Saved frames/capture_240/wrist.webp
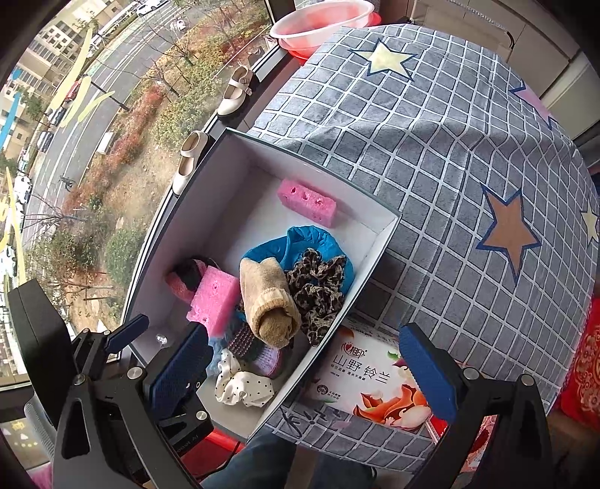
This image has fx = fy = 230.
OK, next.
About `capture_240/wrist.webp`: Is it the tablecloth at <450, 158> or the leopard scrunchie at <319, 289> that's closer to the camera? the leopard scrunchie
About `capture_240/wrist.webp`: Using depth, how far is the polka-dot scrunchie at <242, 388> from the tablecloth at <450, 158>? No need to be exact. Roughly 16 inches in a straight line.
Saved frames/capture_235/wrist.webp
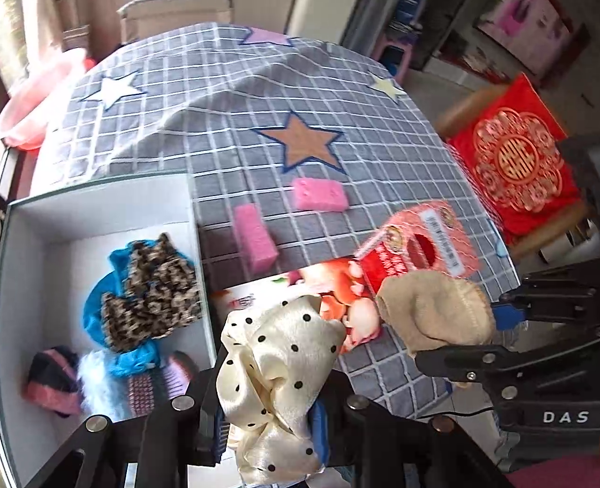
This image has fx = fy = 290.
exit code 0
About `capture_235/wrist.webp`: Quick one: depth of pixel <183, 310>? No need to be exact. I'd estimate 9 inches.
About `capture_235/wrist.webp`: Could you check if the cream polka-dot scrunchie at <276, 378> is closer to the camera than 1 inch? nope
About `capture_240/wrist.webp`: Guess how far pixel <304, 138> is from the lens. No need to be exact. Depth: 11 inches.
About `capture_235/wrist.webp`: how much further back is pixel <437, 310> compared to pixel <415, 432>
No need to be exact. About 3 inches.
